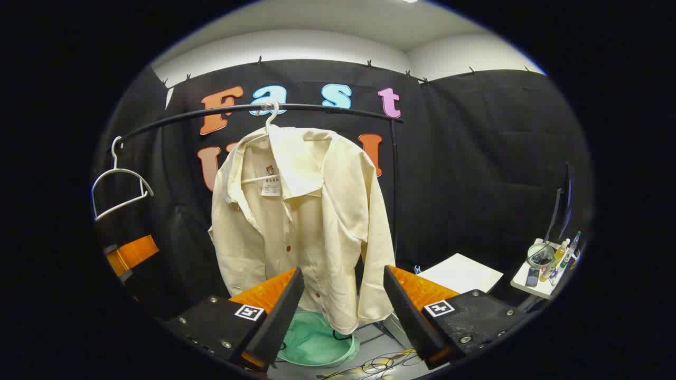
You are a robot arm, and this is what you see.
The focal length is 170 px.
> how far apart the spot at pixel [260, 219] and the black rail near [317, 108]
33.9 cm
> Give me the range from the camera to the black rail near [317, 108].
37.2 cm
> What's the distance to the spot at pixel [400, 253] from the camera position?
123.5 cm
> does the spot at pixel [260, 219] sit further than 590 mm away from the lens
No
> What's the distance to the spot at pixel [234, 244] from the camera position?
37.2 cm
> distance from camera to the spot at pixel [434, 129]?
114.9 cm
